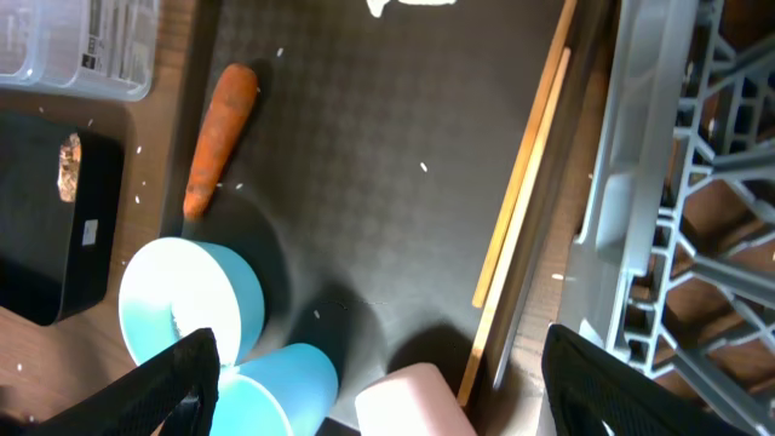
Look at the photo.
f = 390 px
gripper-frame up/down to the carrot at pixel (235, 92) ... 34 millimeters up
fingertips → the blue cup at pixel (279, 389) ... 167 millimeters
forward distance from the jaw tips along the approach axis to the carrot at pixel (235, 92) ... 230 millimeters
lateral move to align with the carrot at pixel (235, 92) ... 112 millimeters left
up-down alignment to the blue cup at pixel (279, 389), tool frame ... 120 millimeters down
